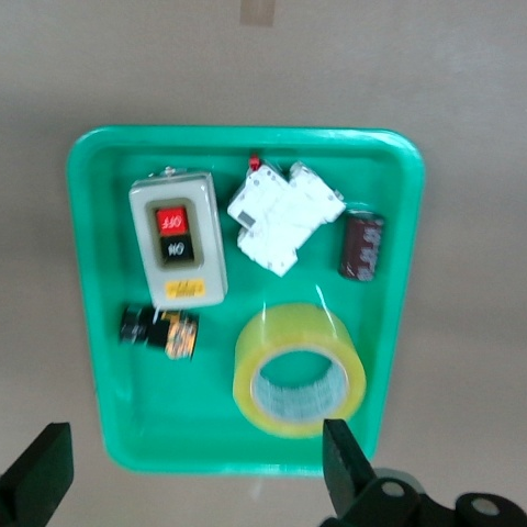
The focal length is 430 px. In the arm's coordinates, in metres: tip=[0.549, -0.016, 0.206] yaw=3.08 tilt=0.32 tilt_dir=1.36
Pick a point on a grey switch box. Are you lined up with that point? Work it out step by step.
Grey switch box: pixel (177, 242)
Where the gripper would land: (223, 260)
Gap right in the image ≈ -0.032 m
Gap up in the image ≈ 0.019 m
Image right, in the arm's axes = (cos(yaw), sin(yaw)) = (cos(3.08), sin(3.08)) = (-0.998, 0.062)
Image up, in the arm's axes = (-sin(yaw), cos(yaw)) = (-0.062, -0.998)
Move = gap right · image right + gap up · image up = -0.032 · (-0.998, 0.062) + 0.019 · (-0.062, -0.998) = (0.031, -0.021) m
Goal = tip + move = (0.549, -0.016) + (0.031, -0.021) = (0.580, -0.037) m
Distance to move = √(0.031² + (-0.021)²) = 0.037 m
Lined up (within 0.02 m)? 0.037 ≥ 0.02, so no
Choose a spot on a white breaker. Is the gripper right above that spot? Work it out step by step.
White breaker: pixel (284, 216)
Where the gripper would land: (223, 260)
Gap right in the image ≈ 0.045 m
Gap up in the image ≈ 0.032 m
Image right, in the arm's axes = (cos(yaw), sin(yaw)) = (cos(3.08), sin(3.08)) = (-0.998, 0.062)
Image up, in the arm's axes = (-sin(yaw), cos(yaw)) = (-0.062, -0.998)
Move = gap right · image right + gap up · image up = 0.045 · (-0.998, 0.062) + 0.032 · (-0.062, -0.998) = (-0.047, -0.029) m
Goal = tip + move = (0.549, -0.016) + (-0.047, -0.029) = (0.502, -0.045) m
Distance to move = √((-0.047)² + (-0.029)²) = 0.055 m
Lined up (within 0.02 m)? 0.055 ≥ 0.02, so no
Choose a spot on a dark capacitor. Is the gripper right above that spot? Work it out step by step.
Dark capacitor: pixel (362, 246)
Where the gripper would land: (223, 260)
Gap right in the image ≈ 0.107 m
Gap up in the image ≈ 0.007 m
Image right, in the arm's axes = (cos(yaw), sin(yaw)) = (cos(3.08), sin(3.08)) = (-0.998, 0.062)
Image up, in the arm's axes = (-sin(yaw), cos(yaw)) = (-0.062, -0.998)
Move = gap right · image right + gap up · image up = 0.107 · (-0.998, 0.062) + 0.007 · (-0.062, -0.998) = (-0.107, 0.000) m
Goal = tip + move = (0.549, -0.016) + (-0.107, 0.000) = (0.442, -0.016) m
Distance to move = √((-0.107)² + 0.000²) = 0.107 m
Lined up (within 0.02 m)? 0.107 ≥ 0.02, so no
